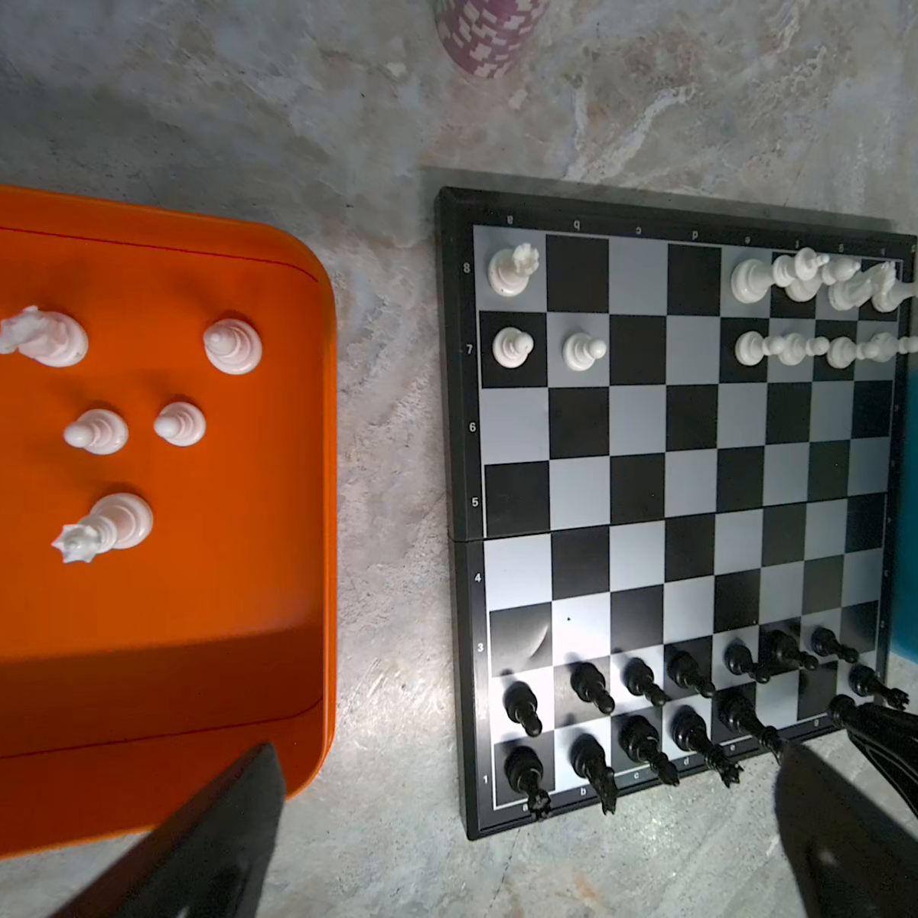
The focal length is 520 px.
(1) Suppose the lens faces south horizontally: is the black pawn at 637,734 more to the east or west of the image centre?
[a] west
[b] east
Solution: a
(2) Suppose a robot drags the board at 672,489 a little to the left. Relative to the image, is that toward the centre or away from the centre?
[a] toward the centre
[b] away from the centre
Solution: a
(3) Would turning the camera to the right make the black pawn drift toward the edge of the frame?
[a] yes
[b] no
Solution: b
